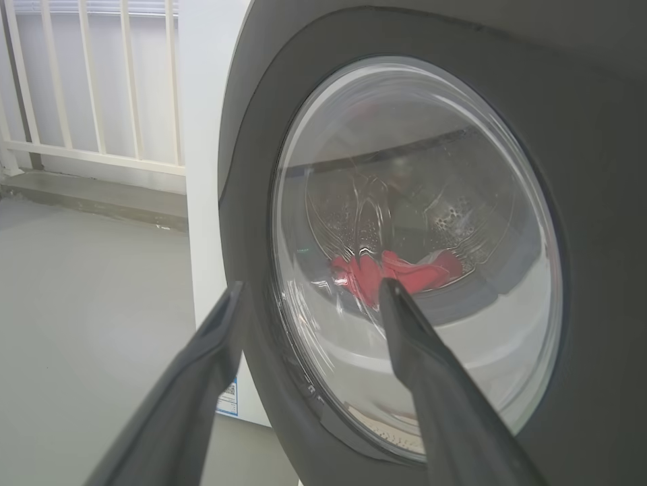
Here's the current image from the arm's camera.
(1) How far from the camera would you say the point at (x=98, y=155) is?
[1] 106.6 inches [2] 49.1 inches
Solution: 2
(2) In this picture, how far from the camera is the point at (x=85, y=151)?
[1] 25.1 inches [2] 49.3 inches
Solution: 2
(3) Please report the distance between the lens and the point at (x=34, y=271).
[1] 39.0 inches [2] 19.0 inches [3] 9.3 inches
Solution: 1
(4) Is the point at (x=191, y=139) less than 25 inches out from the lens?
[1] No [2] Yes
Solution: 2
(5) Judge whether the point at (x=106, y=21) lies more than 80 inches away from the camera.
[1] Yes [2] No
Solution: 2
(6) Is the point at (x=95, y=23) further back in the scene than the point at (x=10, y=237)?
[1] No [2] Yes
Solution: 1
